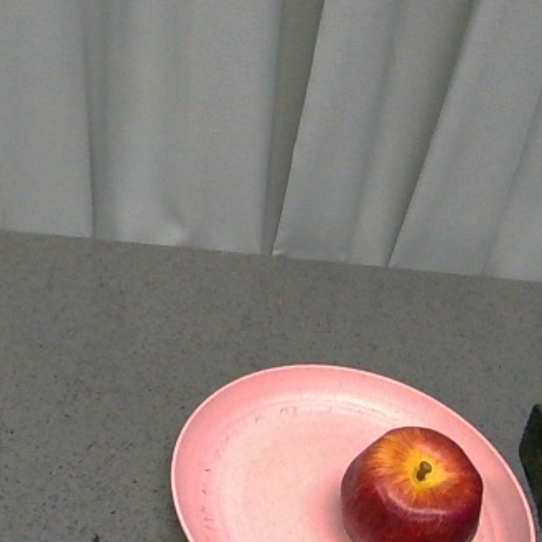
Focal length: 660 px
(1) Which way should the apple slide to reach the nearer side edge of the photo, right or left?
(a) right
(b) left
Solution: a
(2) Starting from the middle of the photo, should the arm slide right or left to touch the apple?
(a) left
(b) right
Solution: b
